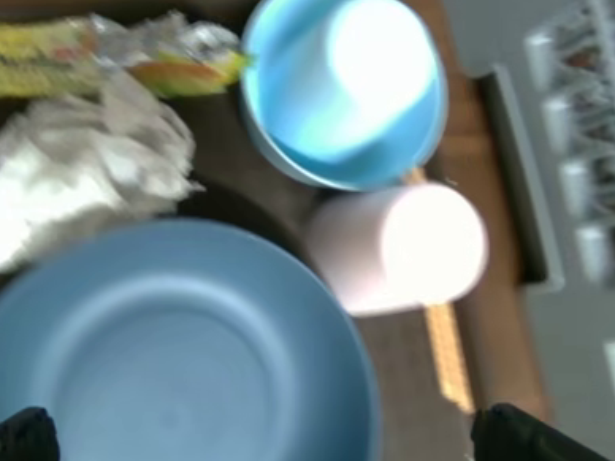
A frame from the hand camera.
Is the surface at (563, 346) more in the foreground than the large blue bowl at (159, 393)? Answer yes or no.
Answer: no
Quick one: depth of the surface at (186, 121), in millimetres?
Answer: 297 millimetres
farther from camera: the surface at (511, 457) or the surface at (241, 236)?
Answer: the surface at (241, 236)
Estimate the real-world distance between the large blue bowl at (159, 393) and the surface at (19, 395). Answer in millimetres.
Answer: 70 millimetres
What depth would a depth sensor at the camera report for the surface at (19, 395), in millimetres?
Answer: 241 millimetres
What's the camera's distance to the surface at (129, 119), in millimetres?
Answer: 235 millimetres
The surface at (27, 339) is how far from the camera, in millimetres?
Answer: 236 millimetres
